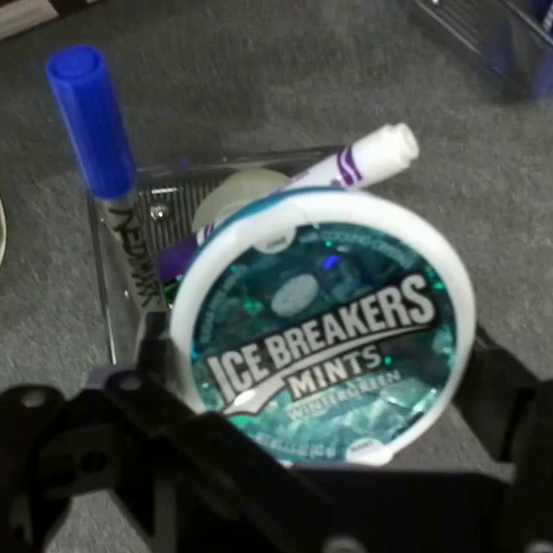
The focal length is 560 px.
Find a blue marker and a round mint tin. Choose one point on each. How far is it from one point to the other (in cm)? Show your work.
Blue marker: at (77, 75), depth ~ 14.2 cm
Round mint tin: at (323, 316), depth ~ 14.0 cm
Gap in the image plane ~ 8.6 cm
Depth gap = 14.2 - 14.0 = 0.2 cm
Total distance = sqrt(gap in the image plane**2 + depth gap**2) = sqrt(8.6**2 + 0.2**2) = 8.6 cm
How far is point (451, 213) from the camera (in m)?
0.288
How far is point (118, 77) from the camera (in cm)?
25.8
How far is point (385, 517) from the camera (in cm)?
8.5
